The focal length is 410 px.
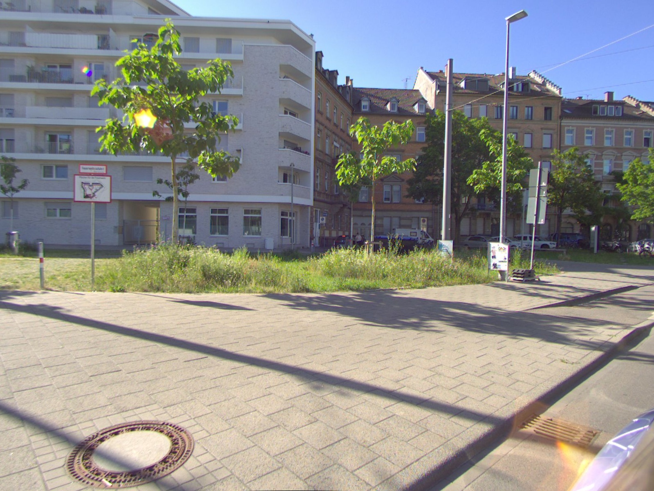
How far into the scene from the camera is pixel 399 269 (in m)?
12.5

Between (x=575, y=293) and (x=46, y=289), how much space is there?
512 inches

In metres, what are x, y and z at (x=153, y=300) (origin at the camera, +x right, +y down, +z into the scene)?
(-3.21, 0.97, 7.27)

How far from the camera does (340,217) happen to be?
4686cm

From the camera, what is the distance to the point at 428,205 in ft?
168

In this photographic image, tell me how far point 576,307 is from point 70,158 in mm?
35231

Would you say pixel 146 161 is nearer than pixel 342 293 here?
No

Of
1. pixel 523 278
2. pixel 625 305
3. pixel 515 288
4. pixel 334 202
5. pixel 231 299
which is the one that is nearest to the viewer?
pixel 231 299

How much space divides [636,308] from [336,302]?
23.4 ft

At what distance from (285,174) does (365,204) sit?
14.2 m

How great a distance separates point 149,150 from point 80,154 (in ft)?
91.6

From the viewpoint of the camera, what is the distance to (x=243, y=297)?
26.2ft

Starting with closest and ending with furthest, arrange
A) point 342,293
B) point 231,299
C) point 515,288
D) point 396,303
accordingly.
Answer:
point 231,299 → point 396,303 → point 342,293 → point 515,288

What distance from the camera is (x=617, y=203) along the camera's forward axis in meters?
54.1

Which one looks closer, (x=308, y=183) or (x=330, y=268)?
(x=330, y=268)

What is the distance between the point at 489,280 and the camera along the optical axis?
13.1m

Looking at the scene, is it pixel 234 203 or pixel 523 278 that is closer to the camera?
pixel 523 278

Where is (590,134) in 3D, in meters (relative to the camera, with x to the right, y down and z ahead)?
(32.74, -13.46, 53.36)

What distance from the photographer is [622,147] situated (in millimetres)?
53973

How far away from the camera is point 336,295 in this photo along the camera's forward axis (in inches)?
344

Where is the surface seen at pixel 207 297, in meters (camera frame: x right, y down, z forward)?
(-2.37, 0.98, 7.87)

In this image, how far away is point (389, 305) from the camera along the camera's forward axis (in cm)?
808

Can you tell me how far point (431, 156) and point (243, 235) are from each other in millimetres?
16701
